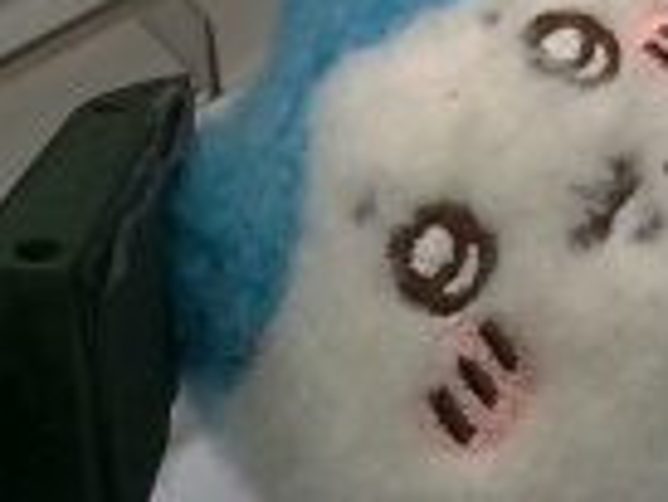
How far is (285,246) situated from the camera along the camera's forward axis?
85 mm

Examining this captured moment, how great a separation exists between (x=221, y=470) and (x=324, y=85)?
3.54 inches

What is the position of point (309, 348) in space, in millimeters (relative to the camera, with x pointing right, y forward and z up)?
(-2, 84, -7)

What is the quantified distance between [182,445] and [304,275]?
0.277ft

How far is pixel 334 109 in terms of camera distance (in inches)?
3.25

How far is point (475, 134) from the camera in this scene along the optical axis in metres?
0.080

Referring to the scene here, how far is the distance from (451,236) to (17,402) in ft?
0.110

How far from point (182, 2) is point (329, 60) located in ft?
0.196

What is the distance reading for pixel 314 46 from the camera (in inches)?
3.39

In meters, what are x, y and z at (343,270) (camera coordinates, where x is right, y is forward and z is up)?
(0.001, 0.083, -0.001)

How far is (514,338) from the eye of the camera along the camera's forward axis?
0.082m

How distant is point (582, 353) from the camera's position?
3.21 inches

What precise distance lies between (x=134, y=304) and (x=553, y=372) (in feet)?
0.107

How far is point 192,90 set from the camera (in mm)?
105

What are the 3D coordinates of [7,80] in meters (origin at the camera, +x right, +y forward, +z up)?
(-0.038, 0.126, 0.020)

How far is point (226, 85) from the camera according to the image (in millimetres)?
159

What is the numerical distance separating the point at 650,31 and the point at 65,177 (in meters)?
0.048

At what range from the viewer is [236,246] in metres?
0.087
